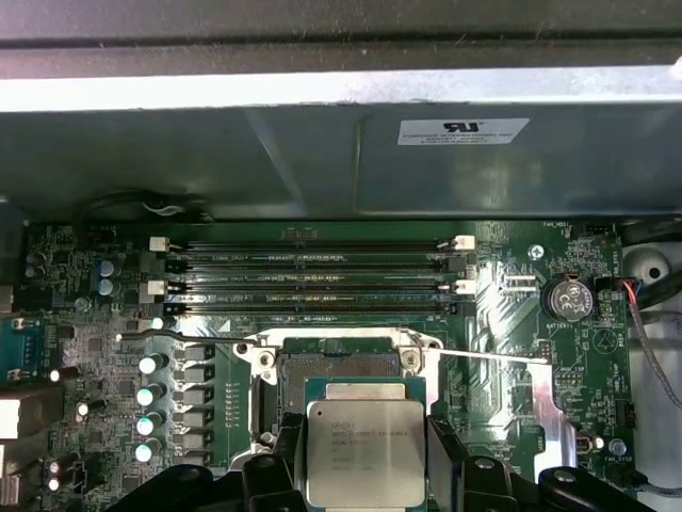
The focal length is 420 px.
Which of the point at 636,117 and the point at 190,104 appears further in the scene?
the point at 636,117

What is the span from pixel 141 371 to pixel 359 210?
0.134m

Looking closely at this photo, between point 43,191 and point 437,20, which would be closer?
point 437,20

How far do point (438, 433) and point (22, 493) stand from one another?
0.195m

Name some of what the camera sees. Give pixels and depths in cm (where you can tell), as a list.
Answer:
- white rectangular sticker (464, 132): 10.5 cm
- square silver-topped cpu (367, 452): 14.4 cm
- grey metal wall (213, 160)

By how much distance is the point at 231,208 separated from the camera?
0.201 meters

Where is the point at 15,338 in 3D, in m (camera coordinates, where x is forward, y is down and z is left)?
(0.204, 0.038, 0.159)

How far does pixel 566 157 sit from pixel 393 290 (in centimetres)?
10.3

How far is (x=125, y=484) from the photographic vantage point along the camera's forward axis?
20.3 centimetres

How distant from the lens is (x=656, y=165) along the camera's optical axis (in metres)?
0.131

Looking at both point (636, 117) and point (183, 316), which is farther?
point (183, 316)

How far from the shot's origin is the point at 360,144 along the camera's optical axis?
0.114m

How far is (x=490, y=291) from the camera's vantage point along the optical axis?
20.8cm

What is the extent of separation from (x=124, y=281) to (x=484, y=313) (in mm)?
181

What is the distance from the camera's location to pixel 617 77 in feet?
0.207

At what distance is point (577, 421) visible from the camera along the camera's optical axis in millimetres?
202

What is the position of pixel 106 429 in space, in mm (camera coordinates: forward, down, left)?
(206, 83, 116)

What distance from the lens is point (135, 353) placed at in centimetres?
20.9
